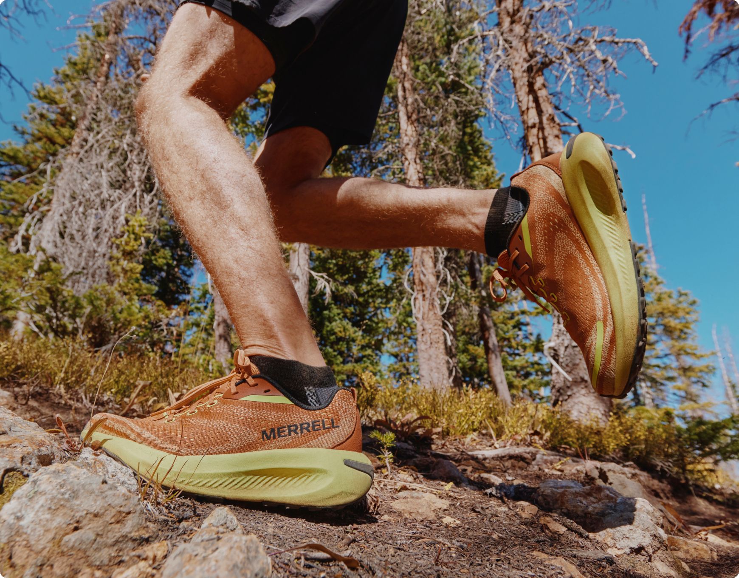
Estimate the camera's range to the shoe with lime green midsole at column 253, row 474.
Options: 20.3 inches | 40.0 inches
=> 20.3 inches
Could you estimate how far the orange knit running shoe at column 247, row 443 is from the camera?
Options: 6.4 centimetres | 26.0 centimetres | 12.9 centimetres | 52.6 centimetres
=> 52.6 centimetres
